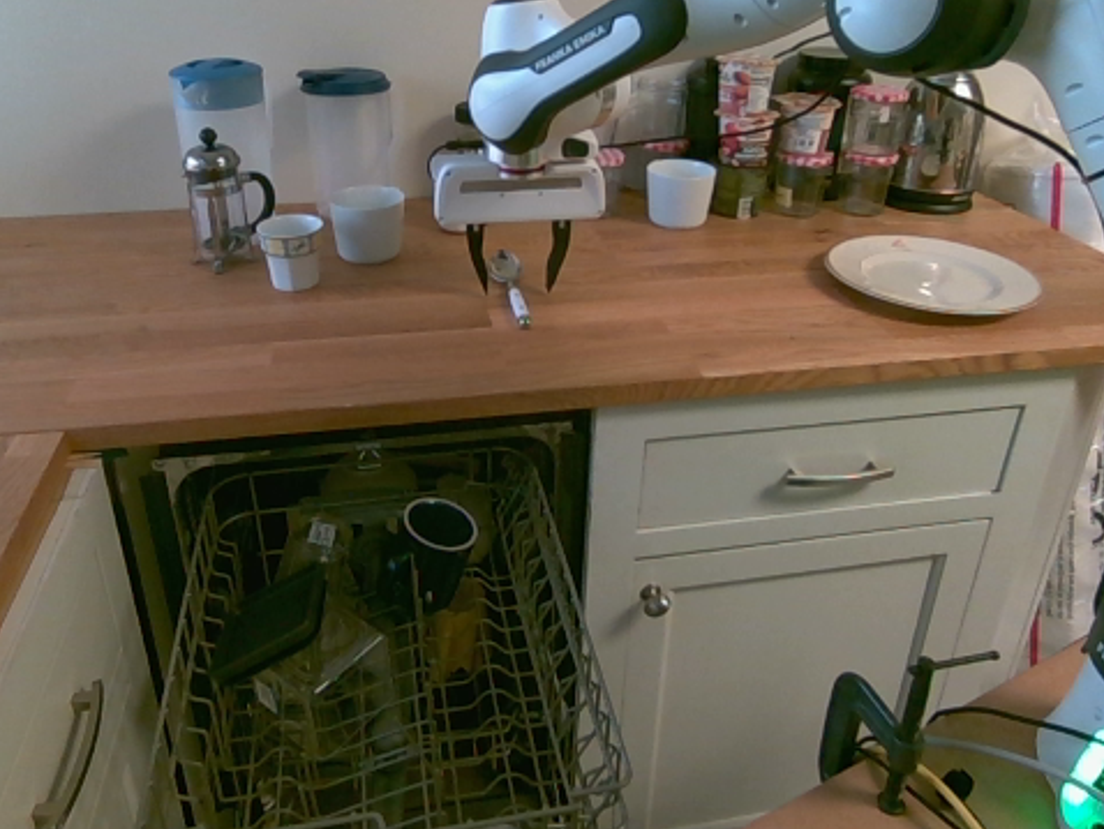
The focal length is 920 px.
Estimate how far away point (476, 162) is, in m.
1.044
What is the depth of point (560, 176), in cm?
105.9
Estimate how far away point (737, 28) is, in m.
0.742
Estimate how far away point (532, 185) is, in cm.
106.2
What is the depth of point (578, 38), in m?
0.795
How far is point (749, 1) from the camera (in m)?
0.720
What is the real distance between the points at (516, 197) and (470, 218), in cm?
5.9
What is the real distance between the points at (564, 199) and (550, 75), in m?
0.261
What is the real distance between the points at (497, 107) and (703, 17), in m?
0.211
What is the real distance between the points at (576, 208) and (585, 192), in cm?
2.2
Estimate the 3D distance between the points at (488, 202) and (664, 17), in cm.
36.9
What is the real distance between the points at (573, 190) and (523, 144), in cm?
19.8
